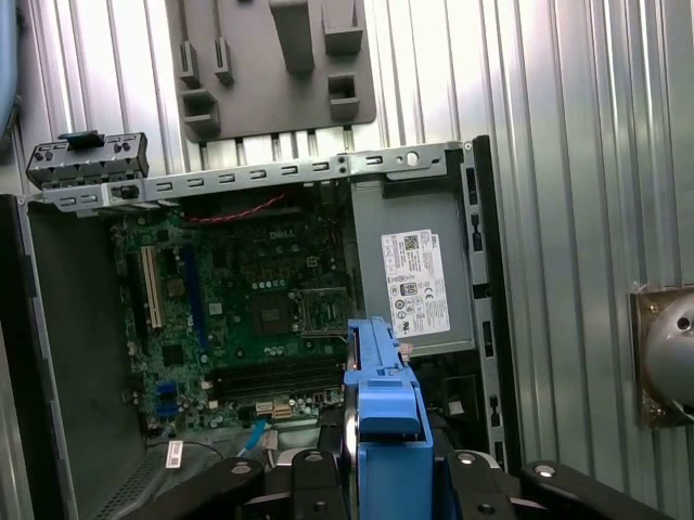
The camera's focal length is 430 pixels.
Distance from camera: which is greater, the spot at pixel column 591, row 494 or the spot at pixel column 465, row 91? spot at pixel column 465, row 91
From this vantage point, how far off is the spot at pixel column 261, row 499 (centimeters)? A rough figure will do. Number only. 10
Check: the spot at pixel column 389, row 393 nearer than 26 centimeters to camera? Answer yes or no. yes
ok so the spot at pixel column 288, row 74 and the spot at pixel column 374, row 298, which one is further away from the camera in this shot spot at pixel column 288, row 74
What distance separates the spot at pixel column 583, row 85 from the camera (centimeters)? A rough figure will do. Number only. 47
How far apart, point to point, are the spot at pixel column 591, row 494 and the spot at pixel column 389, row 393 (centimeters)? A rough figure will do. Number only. 6
